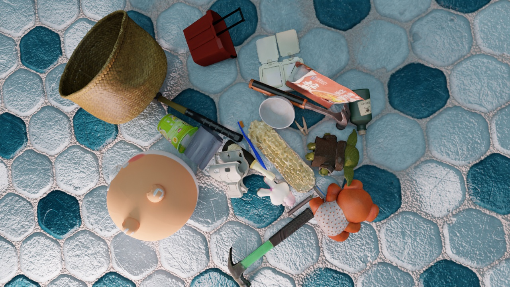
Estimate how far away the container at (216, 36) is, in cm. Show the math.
Endpoints: (240, 7), (195, 63)
True size ≈ 21.8 cm
Size in the image = sqrt((240 - 195)^2 + (63 - 7)^2) = 72 px
Focal length ≈ 370 px
Depth = focal length * true size / size in the image = 370 * 21.8 / 72 = 112.0 cm
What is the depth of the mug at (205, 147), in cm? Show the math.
Endpoints: (214, 130), (192, 161)
True size ≈ 11.7 cm
Size in the image = sqrt((214 - 192)^2 + (161 - 130)^2) = 38 px
Depth = focal length * true size / size in the image = 370 * 11.7 / 38 = 113.9 cm
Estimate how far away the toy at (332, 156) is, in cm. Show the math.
Endpoints: (349, 134), (349, 184)
True size ≈ 14.7 cm
Size in the image = 184 - 134 = 50 px
Depth = focal length * true size / size in the image = 370 * 14.7 / 50 = 108.8 cm
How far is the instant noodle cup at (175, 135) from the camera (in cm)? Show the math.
Endpoints: (159, 121), (190, 141)
True size ≈ 11.7 cm
Size in the image = sqrt((190 - 159)^2 + (141 - 121)^2) = 37 px
Depth = focal length * true size / size in the image = 370 * 11.7 / 37 = 117.0 cm
